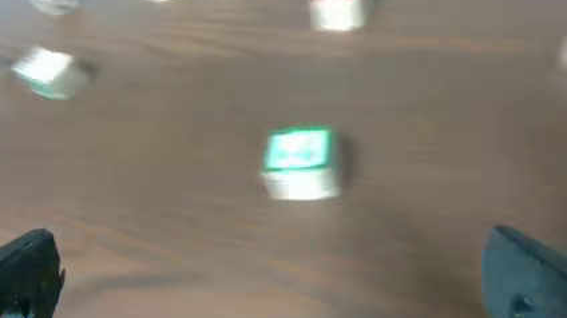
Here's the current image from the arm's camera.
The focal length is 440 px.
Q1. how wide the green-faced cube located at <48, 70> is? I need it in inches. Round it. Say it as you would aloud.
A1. two inches

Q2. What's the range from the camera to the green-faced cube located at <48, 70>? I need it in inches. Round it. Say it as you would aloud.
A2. fifteen inches

